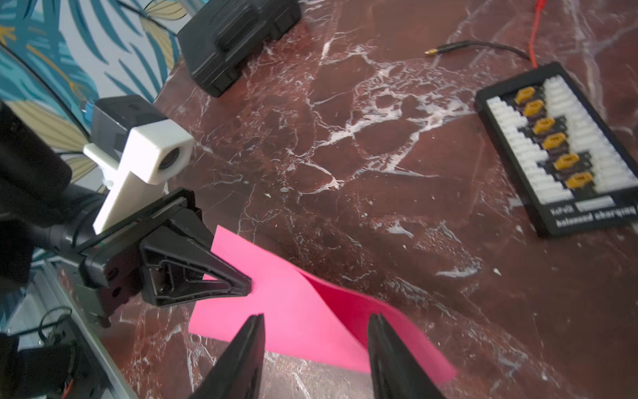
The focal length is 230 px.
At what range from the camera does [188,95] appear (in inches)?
20.25

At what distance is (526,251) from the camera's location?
198 millimetres

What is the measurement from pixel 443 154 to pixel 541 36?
157 mm

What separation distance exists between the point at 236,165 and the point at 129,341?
297mm

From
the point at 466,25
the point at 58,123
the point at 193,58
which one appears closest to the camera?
the point at 466,25

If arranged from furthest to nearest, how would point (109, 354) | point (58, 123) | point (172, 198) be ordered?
point (58, 123) > point (109, 354) > point (172, 198)

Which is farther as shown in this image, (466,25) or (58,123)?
(58,123)

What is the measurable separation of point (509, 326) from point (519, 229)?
0.075 meters

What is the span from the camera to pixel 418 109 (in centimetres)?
27.8

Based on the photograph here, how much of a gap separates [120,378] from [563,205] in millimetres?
551

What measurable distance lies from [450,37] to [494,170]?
178 mm

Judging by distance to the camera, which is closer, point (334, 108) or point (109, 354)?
point (334, 108)

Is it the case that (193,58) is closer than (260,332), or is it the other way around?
(260,332)

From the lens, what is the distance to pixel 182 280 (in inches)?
7.55

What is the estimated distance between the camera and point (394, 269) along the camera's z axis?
23.3 cm

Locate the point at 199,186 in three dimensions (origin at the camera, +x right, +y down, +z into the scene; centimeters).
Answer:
(-20.8, -2.1, 39.5)

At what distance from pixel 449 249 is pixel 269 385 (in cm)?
22.5

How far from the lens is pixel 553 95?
210 mm

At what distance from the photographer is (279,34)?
43.0 cm

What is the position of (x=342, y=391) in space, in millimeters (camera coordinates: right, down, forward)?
(22, 167, 218)

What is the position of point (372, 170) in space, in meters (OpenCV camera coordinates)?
(0.063, -0.033, 0.277)

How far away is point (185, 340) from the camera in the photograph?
305 millimetres

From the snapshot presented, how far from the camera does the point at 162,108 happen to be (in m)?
0.545
